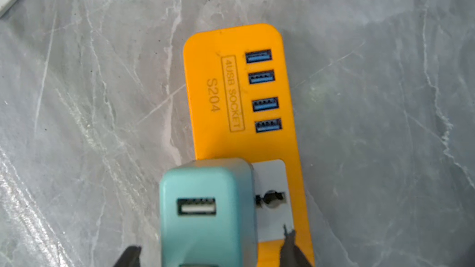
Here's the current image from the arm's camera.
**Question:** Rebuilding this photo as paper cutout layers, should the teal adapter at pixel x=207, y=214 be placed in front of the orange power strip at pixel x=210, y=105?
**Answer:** yes

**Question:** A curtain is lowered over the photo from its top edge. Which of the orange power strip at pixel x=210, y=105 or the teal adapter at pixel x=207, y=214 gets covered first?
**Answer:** the orange power strip

